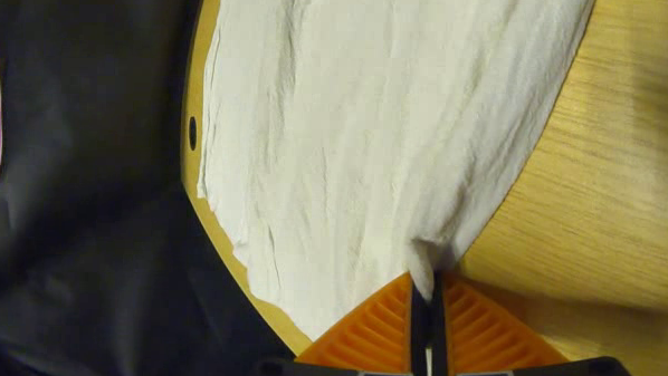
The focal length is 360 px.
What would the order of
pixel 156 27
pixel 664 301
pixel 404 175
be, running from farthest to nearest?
pixel 156 27
pixel 404 175
pixel 664 301

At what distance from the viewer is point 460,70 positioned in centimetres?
10.5

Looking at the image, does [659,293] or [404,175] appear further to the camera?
[404,175]

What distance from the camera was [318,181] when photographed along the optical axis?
186mm

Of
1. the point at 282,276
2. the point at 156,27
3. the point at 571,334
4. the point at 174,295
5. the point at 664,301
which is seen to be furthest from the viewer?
the point at 174,295

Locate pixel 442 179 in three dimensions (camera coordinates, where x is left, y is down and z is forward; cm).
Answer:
(-3.7, -0.3, 11.7)

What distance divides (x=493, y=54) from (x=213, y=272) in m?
0.709

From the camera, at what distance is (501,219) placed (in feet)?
0.354

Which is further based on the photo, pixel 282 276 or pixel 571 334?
pixel 282 276

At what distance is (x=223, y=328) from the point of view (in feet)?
2.236

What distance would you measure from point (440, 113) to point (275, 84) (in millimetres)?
133

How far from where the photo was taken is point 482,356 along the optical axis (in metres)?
0.082

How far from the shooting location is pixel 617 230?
0.075 meters

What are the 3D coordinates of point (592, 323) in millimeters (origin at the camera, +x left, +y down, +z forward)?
(-75, 54, 84)

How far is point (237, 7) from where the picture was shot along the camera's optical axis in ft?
0.986

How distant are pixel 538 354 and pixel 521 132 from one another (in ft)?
0.245

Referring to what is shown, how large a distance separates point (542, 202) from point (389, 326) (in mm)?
64

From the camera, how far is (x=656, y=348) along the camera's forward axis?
0.066m

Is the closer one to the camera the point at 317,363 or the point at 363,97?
the point at 317,363

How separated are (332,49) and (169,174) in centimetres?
59.5

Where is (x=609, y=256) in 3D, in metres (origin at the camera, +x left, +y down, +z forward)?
(-0.074, 0.026, 0.078)

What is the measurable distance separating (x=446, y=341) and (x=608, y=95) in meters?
0.091

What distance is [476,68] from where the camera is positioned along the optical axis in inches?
3.91
